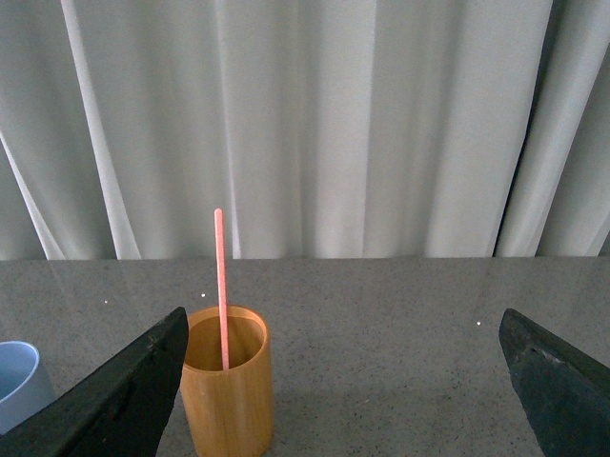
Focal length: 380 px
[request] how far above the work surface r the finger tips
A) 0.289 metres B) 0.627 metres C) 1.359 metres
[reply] A
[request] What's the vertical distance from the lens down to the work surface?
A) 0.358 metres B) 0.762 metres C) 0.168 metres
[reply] A
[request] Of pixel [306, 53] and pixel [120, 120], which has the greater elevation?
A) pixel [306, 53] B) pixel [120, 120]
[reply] A
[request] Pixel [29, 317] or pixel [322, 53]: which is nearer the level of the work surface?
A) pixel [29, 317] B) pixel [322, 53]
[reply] A
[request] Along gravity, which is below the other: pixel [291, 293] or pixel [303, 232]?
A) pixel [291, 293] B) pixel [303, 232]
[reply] A
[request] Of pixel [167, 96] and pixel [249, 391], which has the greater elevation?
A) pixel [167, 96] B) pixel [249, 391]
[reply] A
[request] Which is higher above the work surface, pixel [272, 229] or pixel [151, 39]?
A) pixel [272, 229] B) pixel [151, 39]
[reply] B
